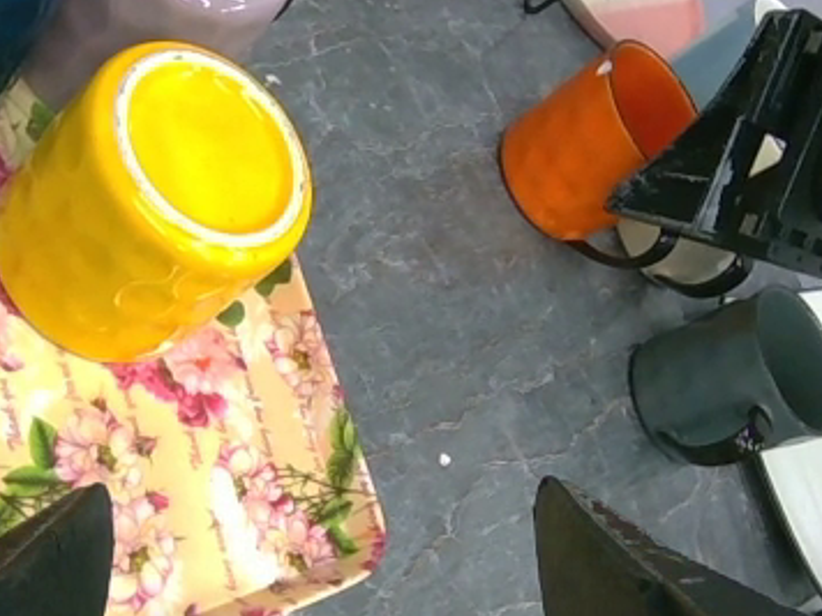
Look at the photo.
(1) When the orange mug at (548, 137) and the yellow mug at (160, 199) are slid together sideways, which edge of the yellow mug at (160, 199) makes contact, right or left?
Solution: Right
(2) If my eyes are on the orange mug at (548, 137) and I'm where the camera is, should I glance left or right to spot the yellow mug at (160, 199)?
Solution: Left
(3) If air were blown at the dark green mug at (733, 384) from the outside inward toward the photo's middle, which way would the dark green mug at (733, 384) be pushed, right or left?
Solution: Left
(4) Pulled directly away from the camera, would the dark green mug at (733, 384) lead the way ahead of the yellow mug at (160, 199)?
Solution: Yes
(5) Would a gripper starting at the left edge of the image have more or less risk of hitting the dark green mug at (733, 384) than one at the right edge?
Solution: Less
